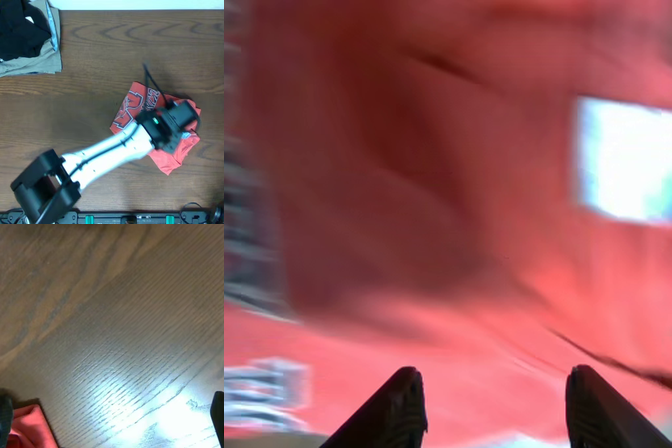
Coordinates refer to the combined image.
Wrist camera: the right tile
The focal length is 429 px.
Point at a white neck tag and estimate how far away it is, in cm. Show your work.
Position in the image: (643, 156)
Edges: (637, 223), (650, 107)
Apparent size = sqrt((650 - 637)^2 + (223 - 107)^2) = 117 px
Physical size ≈ 5.0 cm
Distance = focal length * physical size / apparent size = 429 * 5.0 / 117 = 18.3 cm
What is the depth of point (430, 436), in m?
0.191
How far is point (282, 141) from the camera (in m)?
0.164
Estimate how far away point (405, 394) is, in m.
0.079
